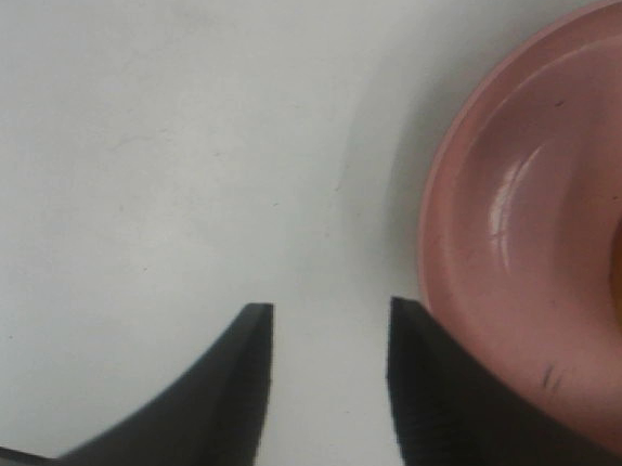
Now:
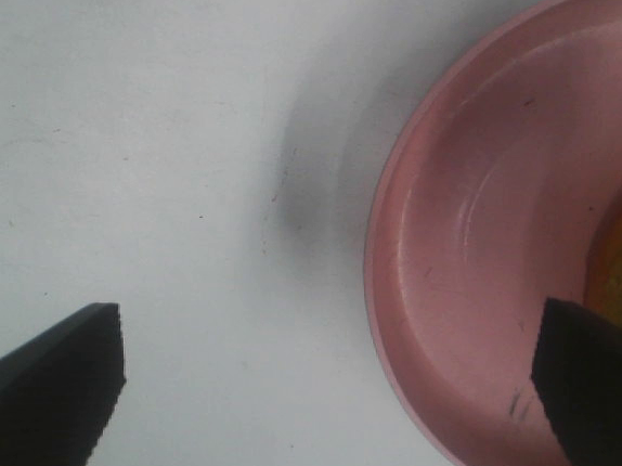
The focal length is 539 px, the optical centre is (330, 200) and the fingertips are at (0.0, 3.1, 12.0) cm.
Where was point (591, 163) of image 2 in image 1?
[615, 156]
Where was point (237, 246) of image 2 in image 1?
[306, 230]
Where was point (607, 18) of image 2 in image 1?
out of view
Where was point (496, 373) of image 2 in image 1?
[531, 346]
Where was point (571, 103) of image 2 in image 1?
[597, 104]
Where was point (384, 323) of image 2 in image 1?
[432, 295]
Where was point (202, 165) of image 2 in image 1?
[279, 159]
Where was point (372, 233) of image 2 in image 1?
[422, 215]
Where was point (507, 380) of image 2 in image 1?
[541, 353]
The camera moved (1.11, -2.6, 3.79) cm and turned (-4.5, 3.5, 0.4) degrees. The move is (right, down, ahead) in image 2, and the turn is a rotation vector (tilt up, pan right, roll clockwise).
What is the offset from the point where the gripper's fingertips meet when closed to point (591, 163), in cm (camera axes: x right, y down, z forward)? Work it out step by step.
Match in image 1: (615, 156)
Lens distortion: small
Without the rotation = (615, 156) rotated by (4.5, -3.5, -0.4) degrees = (576, 113)
Disparity in y = 113 - 163 = -50 px
Pixels from centre = 113 - 200 = -87 px
Depth = (focal length · move down - pixels from centre · move ahead) / disparity = (539 · (-2.6) - (-87) · 3.79) / (-50) = (-1401.4 - (-329.73)) / (-50) = -1071.67 / (-50) = 21.4 cm
Right of the camera ≈ 10.2 cm
Down from the camera ≈ -1.5 cm
From the fingertips = (right, down, depth) - fingertips = (10.2, -1.5, 21.4) - (0.0, 3.1, 12.0) = (10.2, -4.6, 9.4) cm
Between the fingers? no
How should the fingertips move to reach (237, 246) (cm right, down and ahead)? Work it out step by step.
Match in image 1: (306, 230)
Lens distortion: small
Without the rotation = (306, 230) rotated by (4.5, -3.5, -0.4) degrees = (273, 188)
Disparity in y = 188 - 246 = -58 px
Pixels from centre = 188 - 200 = -12 px
Depth = (focal length · move down - pixels from centre · move ahead) / disparity = (539 · (-2.6) - (-12) · 3.79) / (-58) = (-1401.4 - (-45.48)) / (-58) = -1355.92 / (-58) = 23.4 cm
Right of the camera = (x - centre x) · depth / focal length = (237 - 330) · 23.4 / 539 = -4.0 cm
Down from the camera = (y - centre y) · depth / focal length = (246 - 200) · 23.4 / 539 = 2.0 cm
From the fingertips = (right, down, depth) - fingertips = (-4.0, 2.0, 23.4) - (0.0, 3.1, 12.0) = (-4.0, -1.1, 11.4) cm
Between the fingers? no
